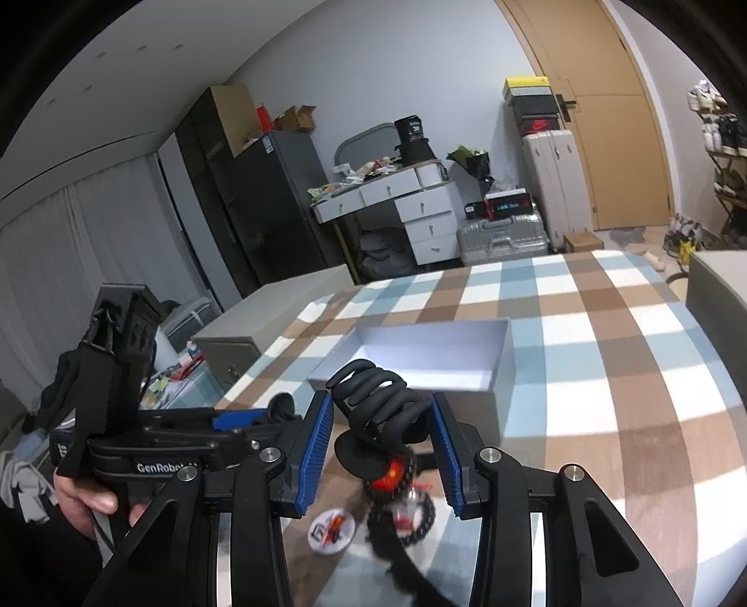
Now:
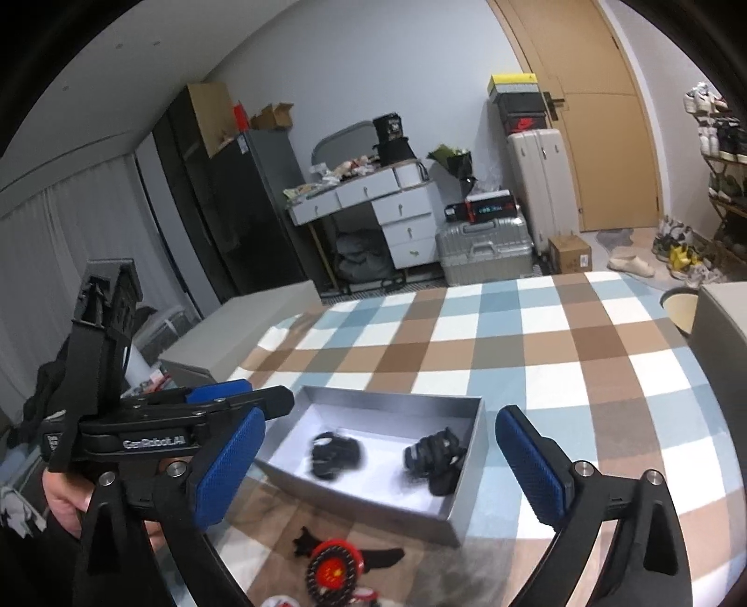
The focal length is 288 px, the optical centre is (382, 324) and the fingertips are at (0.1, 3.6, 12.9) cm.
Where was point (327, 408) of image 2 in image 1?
[376, 347]
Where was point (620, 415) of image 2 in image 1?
[623, 347]
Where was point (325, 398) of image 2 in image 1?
[375, 337]
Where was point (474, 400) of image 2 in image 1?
[502, 321]
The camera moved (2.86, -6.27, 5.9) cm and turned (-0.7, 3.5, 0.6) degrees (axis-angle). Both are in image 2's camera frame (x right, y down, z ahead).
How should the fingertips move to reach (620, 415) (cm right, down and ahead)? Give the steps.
In image 1: (623, 347)
Lens distortion: too large to triangulate
Depth ≈ 18.2 cm
Right of the camera ≈ 21.4 cm
Down from the camera ≈ 8.2 cm
From the fingertips = (right, down, depth) − fingertips = (21.4, 8.2, 18.2) − (0.1, 3.6, 12.9) = (21.3, 4.6, 5.3) cm
Is that point where the fingertips would close? no
